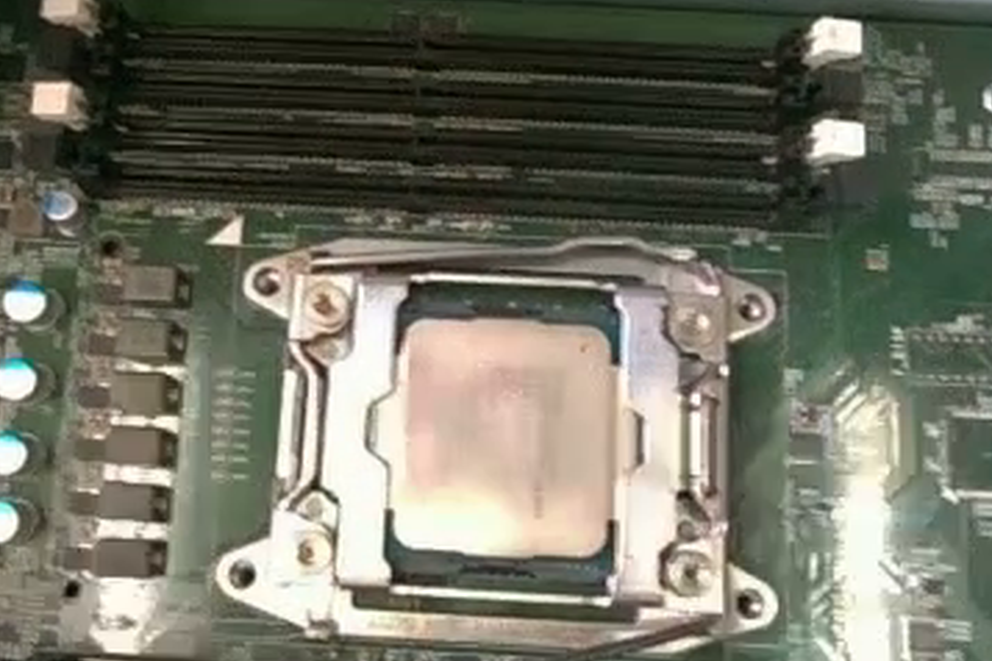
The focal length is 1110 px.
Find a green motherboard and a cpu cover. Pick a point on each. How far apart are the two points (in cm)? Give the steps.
Green motherboard: pixel (990, 337), depth ≈ 21.3 cm
Cpu cover: pixel (329, 451), depth ≈ 20.4 cm
Offset in the image plane ≈ 12.9 cm
Depth offset = 21.3 − 20.4 = 0.9 cm
Distance = √(offset in the image plane² + depth offset²) = √(12.9² + 0.9²) = 12.9 cm
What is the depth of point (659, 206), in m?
0.216
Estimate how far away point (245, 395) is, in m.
0.211
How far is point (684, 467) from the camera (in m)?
0.202
